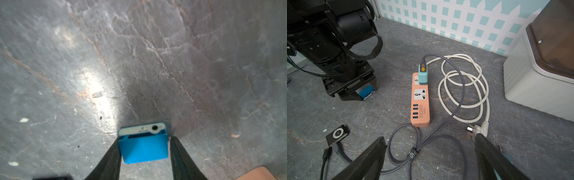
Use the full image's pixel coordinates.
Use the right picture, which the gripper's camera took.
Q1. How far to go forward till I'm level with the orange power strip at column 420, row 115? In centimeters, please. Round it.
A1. approximately 14cm

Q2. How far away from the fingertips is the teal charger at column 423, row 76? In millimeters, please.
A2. approximately 200mm

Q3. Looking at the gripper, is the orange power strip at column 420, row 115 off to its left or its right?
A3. left

